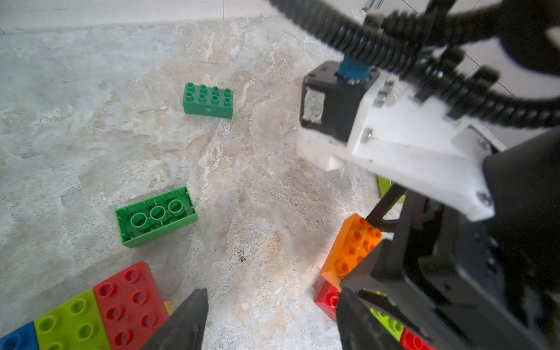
Going straight from the surface at column 304, row 188 to the upturned green brick at column 155, row 216 covers 16.8cm.
Between the surface at column 285, row 40 and the surface at column 94, row 318, the one that comes first in depth is the surface at column 94, row 318.
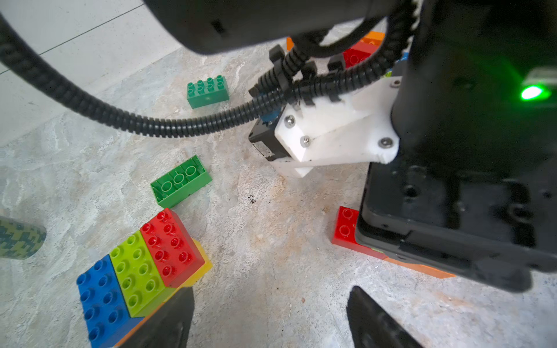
Going straight from the surface at column 229, row 282 to the blue-lime-red slab at column 135, row 271 covers 8.1cm.
Between the blue-lime-red slab at column 135, row 271 and the surface at column 417, row 256, the one that comes first in depth is the surface at column 417, row 256.
